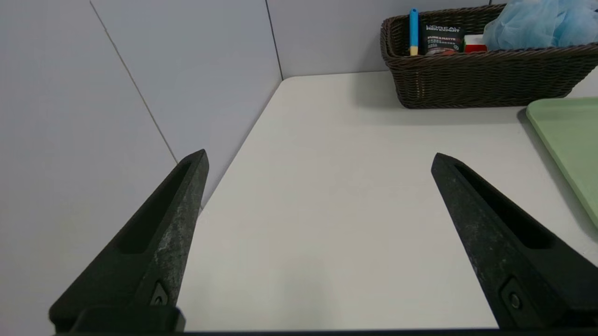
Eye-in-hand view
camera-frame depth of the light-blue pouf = 382 mm
